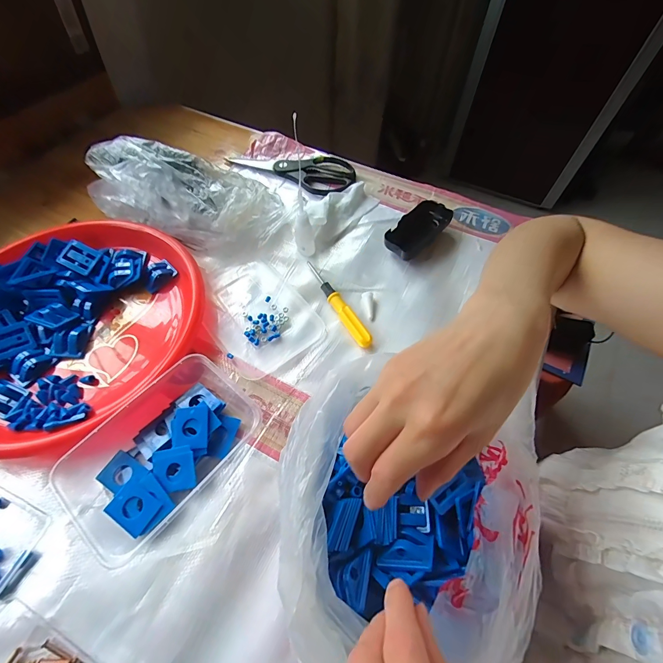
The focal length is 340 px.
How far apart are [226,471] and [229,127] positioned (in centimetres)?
60.9

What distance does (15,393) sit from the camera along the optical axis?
0.360 meters

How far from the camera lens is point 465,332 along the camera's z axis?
0.212m

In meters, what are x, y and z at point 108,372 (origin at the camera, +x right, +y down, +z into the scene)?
(-0.252, 0.046, 0.380)

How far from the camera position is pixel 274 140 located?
0.595 metres

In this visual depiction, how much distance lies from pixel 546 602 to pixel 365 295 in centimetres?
36.0

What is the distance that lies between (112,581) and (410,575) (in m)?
0.248

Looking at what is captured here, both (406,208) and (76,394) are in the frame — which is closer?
(76,394)

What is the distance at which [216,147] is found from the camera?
61.0 centimetres

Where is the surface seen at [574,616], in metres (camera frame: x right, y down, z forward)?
(0.207, 0.243, 0.287)

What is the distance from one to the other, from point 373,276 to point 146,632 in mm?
419

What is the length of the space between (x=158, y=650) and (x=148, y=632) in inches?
0.59

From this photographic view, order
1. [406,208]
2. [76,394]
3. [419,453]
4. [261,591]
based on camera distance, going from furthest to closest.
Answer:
[406,208], [76,394], [261,591], [419,453]

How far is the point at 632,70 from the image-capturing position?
1.775m

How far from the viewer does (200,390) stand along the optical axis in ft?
1.180

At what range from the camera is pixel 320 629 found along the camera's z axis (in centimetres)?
20.4

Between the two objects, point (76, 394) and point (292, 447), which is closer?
point (292, 447)

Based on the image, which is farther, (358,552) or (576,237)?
(576,237)

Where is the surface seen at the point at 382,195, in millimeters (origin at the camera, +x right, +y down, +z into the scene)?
(81, -218, 540)

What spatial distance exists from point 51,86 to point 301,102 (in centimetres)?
117.5

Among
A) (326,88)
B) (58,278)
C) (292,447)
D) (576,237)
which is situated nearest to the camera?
(292,447)

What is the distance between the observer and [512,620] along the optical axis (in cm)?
21.5

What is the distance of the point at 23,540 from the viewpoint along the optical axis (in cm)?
30.2
